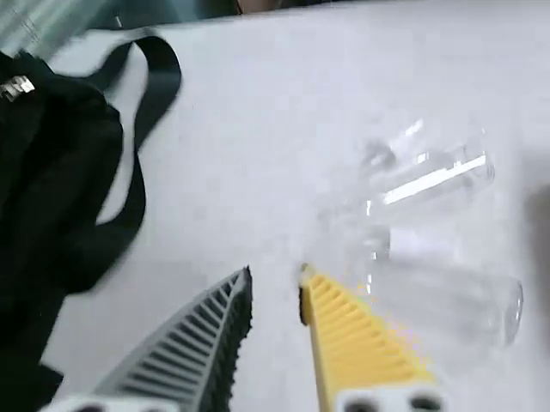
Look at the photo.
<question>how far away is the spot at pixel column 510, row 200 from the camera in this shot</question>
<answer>approximately 11.1 inches</answer>
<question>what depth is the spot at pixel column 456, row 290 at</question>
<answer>approximately 10.3 inches</answer>
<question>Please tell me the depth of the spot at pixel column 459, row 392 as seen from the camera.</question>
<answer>approximately 9.3 inches</answer>
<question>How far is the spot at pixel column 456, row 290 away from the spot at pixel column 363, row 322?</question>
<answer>approximately 7.4 inches</answer>
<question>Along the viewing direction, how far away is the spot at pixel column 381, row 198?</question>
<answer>approximately 12.1 inches</answer>
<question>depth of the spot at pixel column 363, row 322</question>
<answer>approximately 4.1 inches</answer>
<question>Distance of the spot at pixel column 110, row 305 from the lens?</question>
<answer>approximately 12.5 inches</answer>
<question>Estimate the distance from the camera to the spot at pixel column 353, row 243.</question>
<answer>approximately 11.6 inches</answer>
